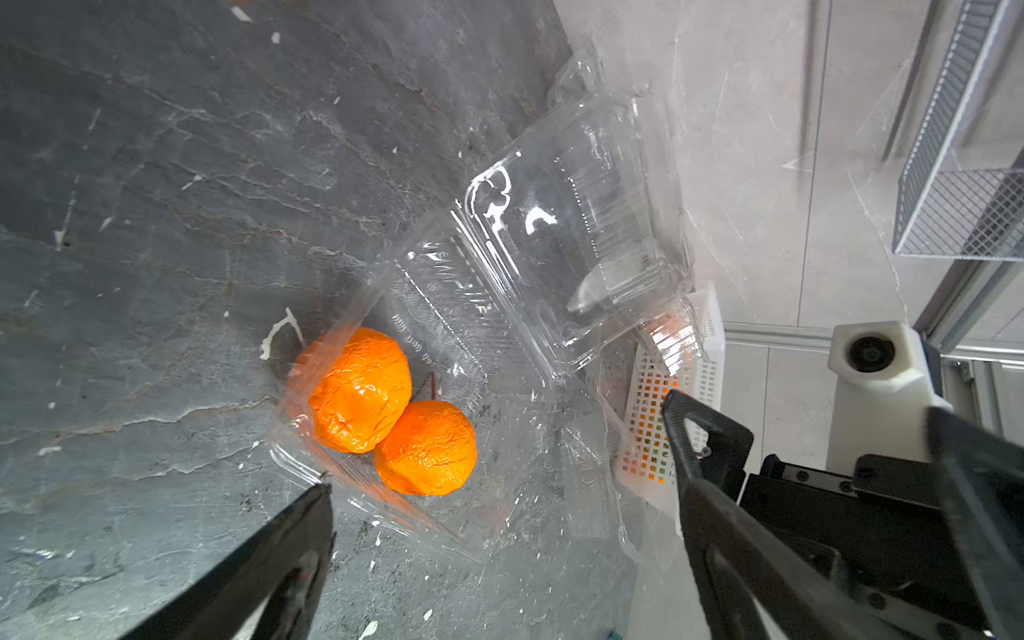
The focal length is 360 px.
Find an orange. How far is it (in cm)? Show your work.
Location: (424, 458)
Edge pixels: (395, 426), (466, 480)
Apparent size = √((466 - 395)² + (480 - 426)²) = 89 px
Actual size ≈ 5.0 cm
Distance = focal length × actual size / apparent size = 360 × 5.0 / 89 = 20.2 cm
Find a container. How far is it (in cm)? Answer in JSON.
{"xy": [428, 301], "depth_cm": 25.0}
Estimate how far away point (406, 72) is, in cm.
22.8
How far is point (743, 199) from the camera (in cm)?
51.5
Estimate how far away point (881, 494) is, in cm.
15.8
